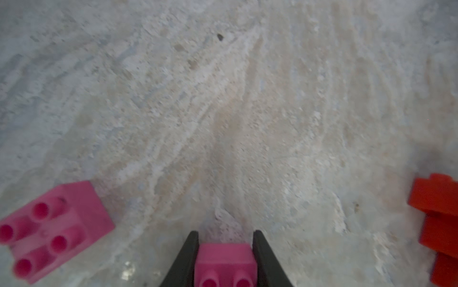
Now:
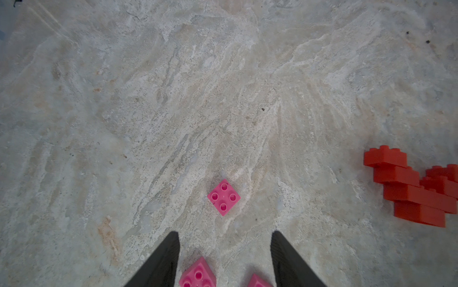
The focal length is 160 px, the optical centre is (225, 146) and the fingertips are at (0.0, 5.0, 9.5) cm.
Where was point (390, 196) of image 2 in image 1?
[442, 282]
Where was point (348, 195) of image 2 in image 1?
[360, 264]
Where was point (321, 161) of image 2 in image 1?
[322, 180]
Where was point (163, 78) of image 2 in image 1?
out of view
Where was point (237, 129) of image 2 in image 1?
[147, 69]
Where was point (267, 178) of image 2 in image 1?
[192, 196]
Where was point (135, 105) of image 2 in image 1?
out of view
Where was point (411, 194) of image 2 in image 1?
out of view
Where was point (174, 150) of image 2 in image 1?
out of view
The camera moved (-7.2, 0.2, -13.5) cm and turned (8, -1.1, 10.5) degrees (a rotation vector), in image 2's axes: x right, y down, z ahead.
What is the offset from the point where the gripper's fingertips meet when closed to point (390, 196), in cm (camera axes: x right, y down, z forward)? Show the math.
Same point in image 1: (442, 282)
Lens distortion: small, but non-square pixels can throw off triangulation
Estimated depth ≈ 22.3 cm
Right of the camera ≈ 23.0 cm
Down from the camera ≈ 6.6 cm
From the fingertips = (right, down, depth) - fingertips = (23.0, 6.6, 22.3) - (0.0, 5.0, 9.5) = (23.0, 1.6, 12.8) cm
Between the fingers? no
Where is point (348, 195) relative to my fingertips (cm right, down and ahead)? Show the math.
Same point in image 1: (360, 264)
Lens distortion: small
With the camera's turn undone = (360, 264) rotated by (-8, 1.1, -10.5) degrees = (405, 273)
Disparity in y = 273 - 195 = 78 px
Pixels from centre = 273 - 146 = 127 px
Depth = (focal length × move down - pixels from centre × move ahead) / disparity = (160 × 0.2 - 127 × (-13.5)) / 78 = (32 - (-1714.5)) / 78 = 1746.5 / 78 = 22.4 cm
Right of the camera ≈ 17.2 cm
Down from the camera ≈ 6.5 cm
From the fingertips = (right, down, depth) - fingertips = (17.2, 6.5, 22.4) - (0.0, 5.0, 9.5) = (17.2, 1.5, 12.9) cm
Between the fingers? no
